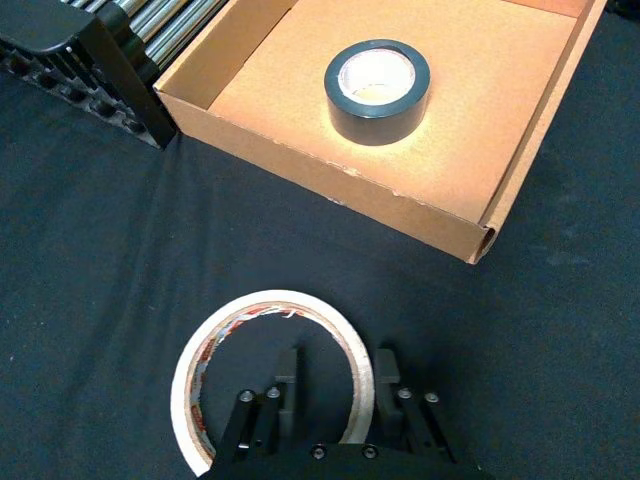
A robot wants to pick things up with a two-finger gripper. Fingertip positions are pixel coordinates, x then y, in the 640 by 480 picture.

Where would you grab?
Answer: [[310, 105], [443, 99]]

